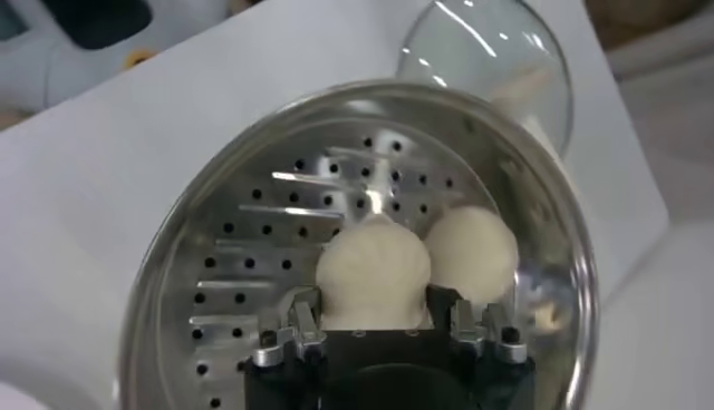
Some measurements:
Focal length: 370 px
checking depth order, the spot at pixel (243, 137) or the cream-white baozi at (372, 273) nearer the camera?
the spot at pixel (243, 137)
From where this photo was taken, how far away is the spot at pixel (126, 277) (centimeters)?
34.1 cm
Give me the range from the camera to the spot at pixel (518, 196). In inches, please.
11.4 in
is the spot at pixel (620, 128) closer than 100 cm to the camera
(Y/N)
Y
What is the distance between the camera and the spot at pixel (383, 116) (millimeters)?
258 mm
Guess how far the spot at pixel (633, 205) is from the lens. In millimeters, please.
585 mm
